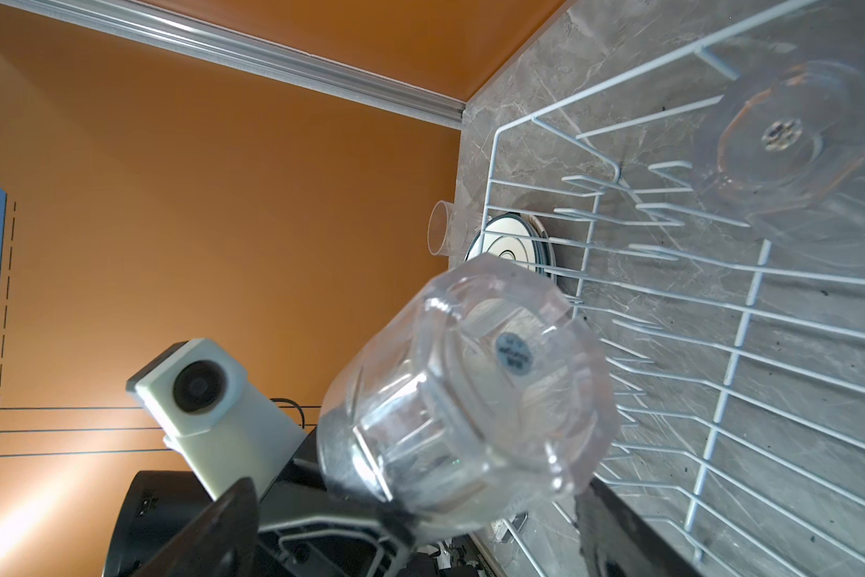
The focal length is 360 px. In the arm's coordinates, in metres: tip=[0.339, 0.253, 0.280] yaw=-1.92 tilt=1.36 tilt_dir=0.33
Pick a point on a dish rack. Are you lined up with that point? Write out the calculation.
Dish rack: at (771, 457)
Spot straight below the gripper: (455, 493)
Gap right in the picture ~ -0.053 m, ignoring height (the point only appears right of the landing spot because of the viewpoint)
Gap up in the picture ~ 0.006 m
Picture right, in the arm's axes = (cos(yaw), sin(yaw)) = (cos(-1.92), sin(-1.92)) = (-0.342, -0.940)
Picture up, in the arm's axes = (-sin(yaw), cos(yaw)) = (0.940, -0.342)
Move = gap right * picture right + gap up * picture up = -0.053 * (-0.342, -0.940) + 0.006 * (0.940, -0.342) = (0.024, 0.048) m
Target = tip + move = (0.339, 0.253) + (0.024, 0.048) = (0.363, 0.301) m
Distance to move = sqrt(0.024**2 + 0.048**2) = 0.054 m
Lined up (within 0.02 m)? 0.054 >= 0.02, so no
